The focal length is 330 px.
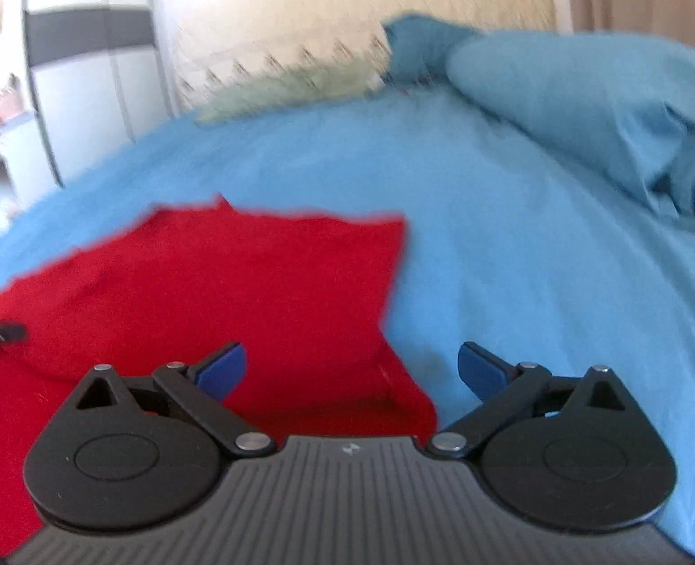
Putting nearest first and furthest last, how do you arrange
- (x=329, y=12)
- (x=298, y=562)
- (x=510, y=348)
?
(x=298, y=562)
(x=510, y=348)
(x=329, y=12)

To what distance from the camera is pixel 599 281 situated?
0.182 m

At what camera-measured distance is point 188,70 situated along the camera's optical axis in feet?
3.770

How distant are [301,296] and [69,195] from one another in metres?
0.983

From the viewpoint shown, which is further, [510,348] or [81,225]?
[81,225]

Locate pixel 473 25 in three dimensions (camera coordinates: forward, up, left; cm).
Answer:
(112.3, 118.7, -58.2)

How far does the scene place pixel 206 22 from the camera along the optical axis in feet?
3.479

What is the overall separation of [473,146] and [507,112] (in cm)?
17.1

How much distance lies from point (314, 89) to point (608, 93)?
1.040 meters

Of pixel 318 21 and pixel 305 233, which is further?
pixel 318 21

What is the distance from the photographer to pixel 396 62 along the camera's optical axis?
1.100 meters

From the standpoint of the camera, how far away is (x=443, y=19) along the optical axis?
3.666ft

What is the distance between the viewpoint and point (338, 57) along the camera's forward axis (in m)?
1.190

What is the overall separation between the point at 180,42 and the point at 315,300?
5.203 ft

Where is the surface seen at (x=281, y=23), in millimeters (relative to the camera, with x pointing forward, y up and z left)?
(1105, 1113, 291)

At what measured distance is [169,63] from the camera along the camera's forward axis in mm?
1120

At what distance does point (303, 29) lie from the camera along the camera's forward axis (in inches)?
44.30

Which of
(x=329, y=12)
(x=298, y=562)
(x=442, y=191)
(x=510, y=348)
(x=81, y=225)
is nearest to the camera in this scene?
(x=298, y=562)

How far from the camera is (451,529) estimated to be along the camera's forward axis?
39mm

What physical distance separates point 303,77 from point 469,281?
1177 mm

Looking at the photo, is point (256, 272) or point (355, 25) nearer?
point (256, 272)

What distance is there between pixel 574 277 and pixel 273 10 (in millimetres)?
1550

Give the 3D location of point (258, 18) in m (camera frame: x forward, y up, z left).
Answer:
(1.083, 1.150, 0.394)
